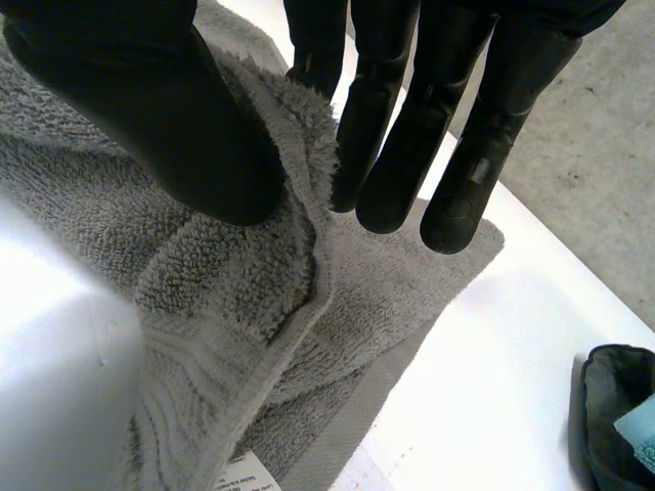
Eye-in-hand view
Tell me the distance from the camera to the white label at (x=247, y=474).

Approximately 5.9 inches

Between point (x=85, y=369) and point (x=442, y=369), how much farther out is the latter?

Approximately 4.1 inches

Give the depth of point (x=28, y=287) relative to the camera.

Approximately 6.1 inches

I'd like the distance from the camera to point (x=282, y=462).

Approximately 6.3 inches

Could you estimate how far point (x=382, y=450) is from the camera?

Approximately 7.4 inches

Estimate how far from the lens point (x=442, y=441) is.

Approximately 8.4 inches

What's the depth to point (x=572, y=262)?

Approximately 22.0 inches

